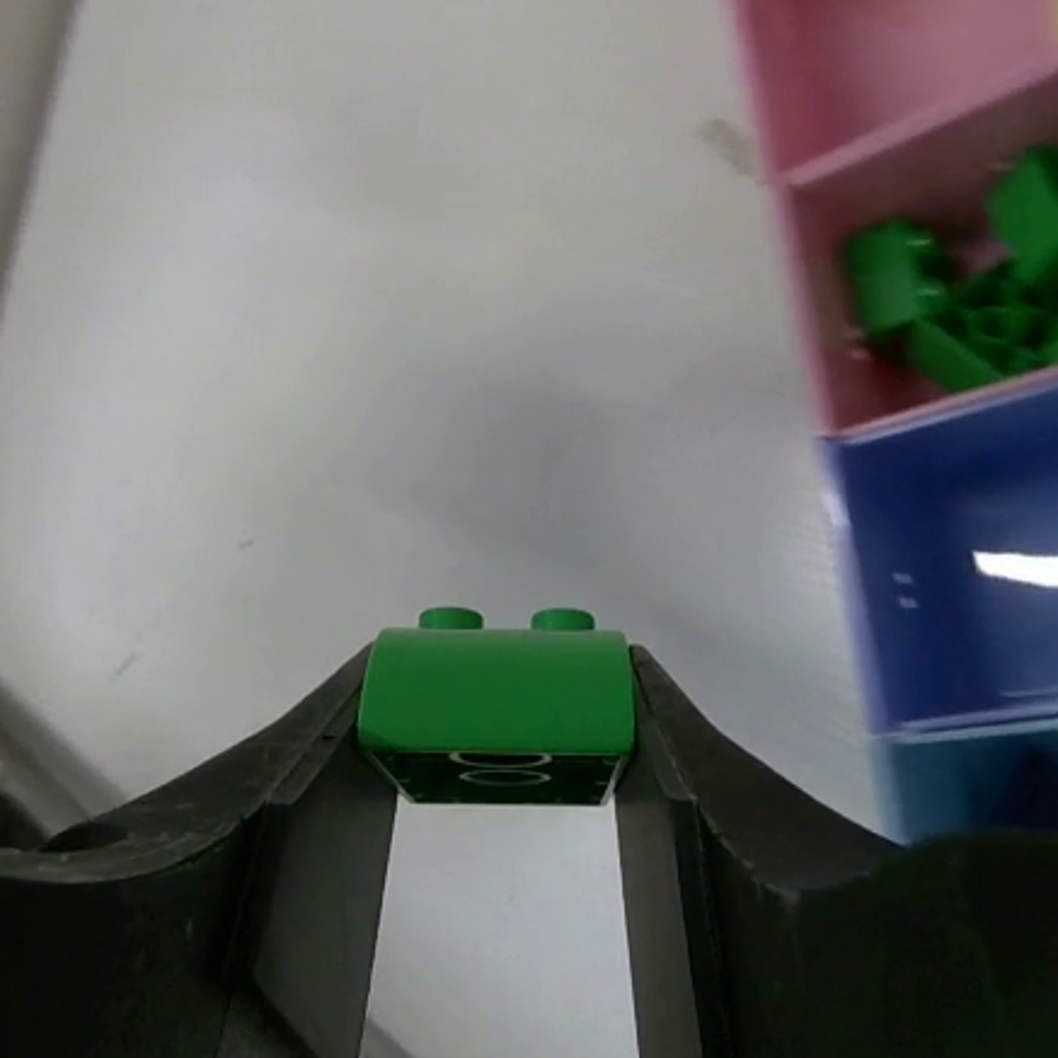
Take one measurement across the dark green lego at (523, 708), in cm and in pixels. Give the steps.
Real size: about 3.3 cm
Endpoints: (359, 708), (633, 708)
Size in the image = 633 - 359 = 274 px
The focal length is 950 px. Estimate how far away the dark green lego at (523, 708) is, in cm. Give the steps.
Distance from the camera = focal length * real size / size in the image = 950 * 3.3 / 274 = 11.4 cm
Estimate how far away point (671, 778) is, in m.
0.091
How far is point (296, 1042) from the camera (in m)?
0.085
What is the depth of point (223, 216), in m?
0.530
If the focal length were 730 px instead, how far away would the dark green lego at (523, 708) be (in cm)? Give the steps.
Distance from the camera = focal length * real size / size in the image = 730 * 3.3 / 274 = 8.8 cm
